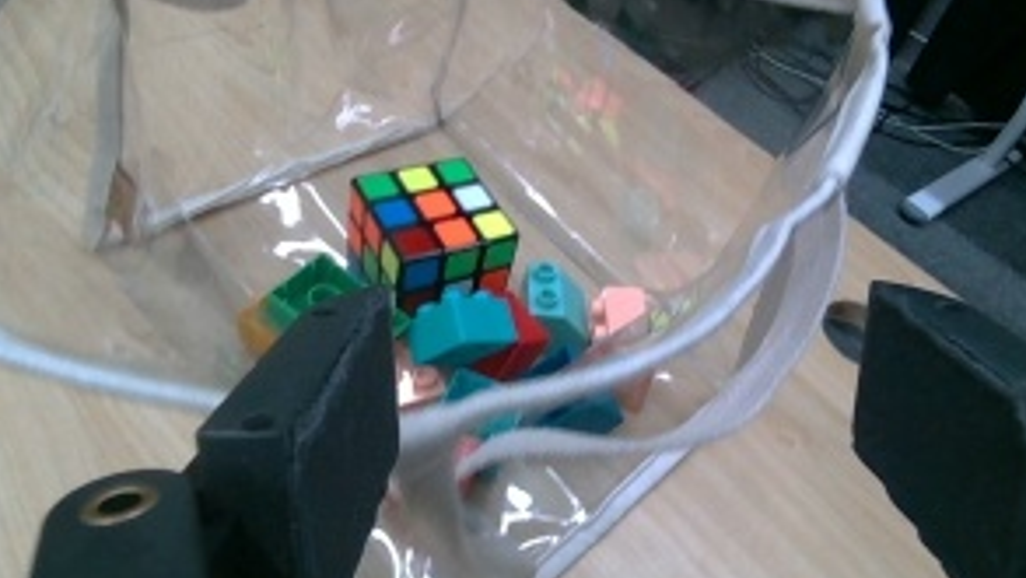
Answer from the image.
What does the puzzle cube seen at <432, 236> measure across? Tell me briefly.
My estimate is 70 millimetres.
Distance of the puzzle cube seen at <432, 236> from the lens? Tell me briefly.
Its depth is about 317 millimetres.
